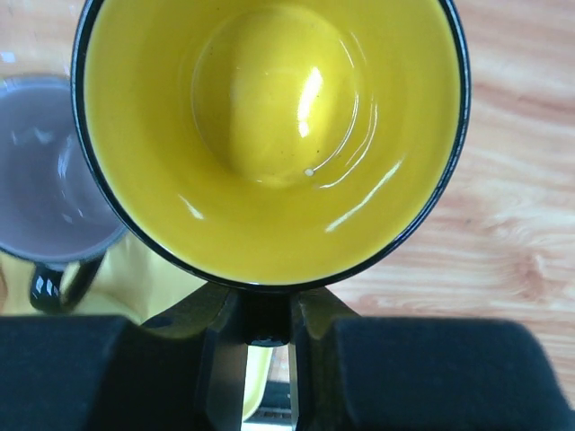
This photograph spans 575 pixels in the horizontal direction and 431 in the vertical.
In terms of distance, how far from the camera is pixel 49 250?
171mm

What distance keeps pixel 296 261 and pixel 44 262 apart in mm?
142

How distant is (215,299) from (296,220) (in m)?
0.032

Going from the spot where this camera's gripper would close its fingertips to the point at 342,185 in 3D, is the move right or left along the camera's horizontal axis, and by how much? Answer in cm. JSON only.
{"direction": "right", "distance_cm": 2.4}

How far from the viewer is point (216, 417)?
7.2cm

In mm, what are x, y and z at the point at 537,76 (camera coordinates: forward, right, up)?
(275, 201, 109)

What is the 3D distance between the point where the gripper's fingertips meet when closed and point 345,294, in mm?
146

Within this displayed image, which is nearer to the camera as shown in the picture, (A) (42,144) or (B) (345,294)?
(A) (42,144)

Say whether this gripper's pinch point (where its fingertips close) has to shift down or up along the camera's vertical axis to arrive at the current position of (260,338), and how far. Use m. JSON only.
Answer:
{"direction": "down", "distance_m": 0.020}

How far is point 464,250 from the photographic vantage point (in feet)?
0.929

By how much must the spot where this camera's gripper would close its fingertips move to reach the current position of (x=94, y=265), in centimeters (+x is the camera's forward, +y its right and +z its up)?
(7.2, -11.5, -1.4)

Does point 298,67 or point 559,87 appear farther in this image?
point 559,87

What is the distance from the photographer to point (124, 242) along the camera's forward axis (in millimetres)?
254

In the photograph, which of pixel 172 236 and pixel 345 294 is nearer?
pixel 172 236

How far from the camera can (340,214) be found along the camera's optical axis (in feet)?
0.324

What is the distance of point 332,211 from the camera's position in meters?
0.101

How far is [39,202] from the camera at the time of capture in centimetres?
20.4

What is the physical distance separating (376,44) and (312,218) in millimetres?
53

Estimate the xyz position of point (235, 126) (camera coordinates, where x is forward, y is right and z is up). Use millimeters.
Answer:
(119, -17, 30)

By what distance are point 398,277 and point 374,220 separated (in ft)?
0.676

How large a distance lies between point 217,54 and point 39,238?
0.454ft

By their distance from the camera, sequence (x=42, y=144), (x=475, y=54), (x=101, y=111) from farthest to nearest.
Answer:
(x=475, y=54), (x=42, y=144), (x=101, y=111)

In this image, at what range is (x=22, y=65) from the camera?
237 millimetres

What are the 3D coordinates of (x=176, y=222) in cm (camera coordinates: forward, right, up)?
(9.3, -2.9, -0.2)

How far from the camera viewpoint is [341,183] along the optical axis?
109 millimetres

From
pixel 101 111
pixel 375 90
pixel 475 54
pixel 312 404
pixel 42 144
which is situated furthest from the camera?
pixel 475 54

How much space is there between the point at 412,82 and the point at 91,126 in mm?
80
